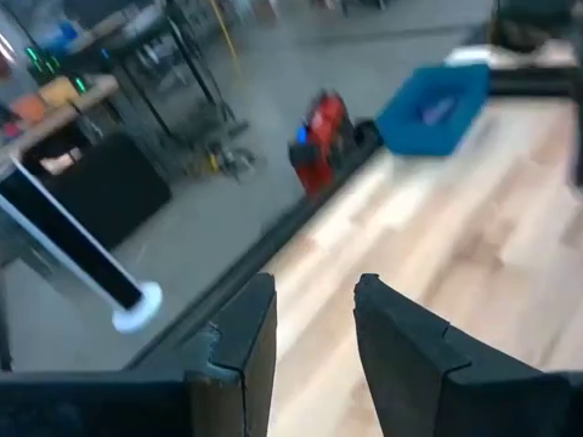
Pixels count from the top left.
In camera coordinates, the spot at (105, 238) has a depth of 2.57 m.
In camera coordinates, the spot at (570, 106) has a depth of 0.59 m.
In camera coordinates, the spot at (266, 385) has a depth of 0.08 m.
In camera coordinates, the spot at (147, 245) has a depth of 2.51 m.
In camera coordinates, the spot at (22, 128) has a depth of 2.26 m.
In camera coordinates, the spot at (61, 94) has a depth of 2.34 m.
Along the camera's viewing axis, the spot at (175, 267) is 2.20 m out.
